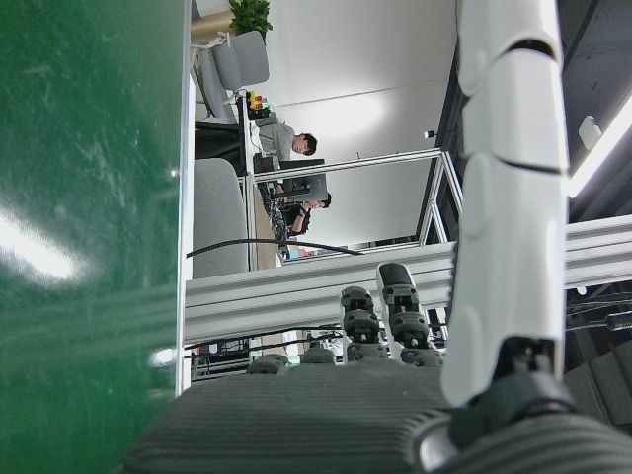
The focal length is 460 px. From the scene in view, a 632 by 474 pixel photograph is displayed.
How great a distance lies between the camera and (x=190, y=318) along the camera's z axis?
462mm

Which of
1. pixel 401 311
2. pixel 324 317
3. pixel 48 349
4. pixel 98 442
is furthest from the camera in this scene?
pixel 324 317

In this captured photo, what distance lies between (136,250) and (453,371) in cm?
24.0

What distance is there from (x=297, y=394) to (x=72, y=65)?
20.5 centimetres

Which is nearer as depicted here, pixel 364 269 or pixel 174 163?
pixel 174 163

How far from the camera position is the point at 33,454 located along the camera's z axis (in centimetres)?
15.3

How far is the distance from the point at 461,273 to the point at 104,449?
0.198 metres

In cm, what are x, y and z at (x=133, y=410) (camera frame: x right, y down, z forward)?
(-9.6, 8.9, 24.0)

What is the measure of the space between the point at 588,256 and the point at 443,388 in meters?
0.462

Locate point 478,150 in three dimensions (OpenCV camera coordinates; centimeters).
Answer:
(2.5, -1.4, 7.2)

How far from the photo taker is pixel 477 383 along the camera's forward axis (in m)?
0.064

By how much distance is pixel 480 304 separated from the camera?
0.213 ft

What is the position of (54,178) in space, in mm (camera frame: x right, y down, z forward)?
(-108, -26, 189)

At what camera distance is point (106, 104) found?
0.821 ft

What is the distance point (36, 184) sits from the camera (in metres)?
0.174

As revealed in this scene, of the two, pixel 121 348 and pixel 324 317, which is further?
pixel 324 317

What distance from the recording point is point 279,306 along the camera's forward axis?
0.460 m

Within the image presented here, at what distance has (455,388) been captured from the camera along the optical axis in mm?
68

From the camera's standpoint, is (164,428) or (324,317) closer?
(164,428)

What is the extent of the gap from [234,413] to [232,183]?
1489 mm

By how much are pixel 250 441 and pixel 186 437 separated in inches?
0.43

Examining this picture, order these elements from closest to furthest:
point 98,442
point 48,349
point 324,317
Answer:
point 48,349, point 98,442, point 324,317

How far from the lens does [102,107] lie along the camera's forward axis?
245 mm
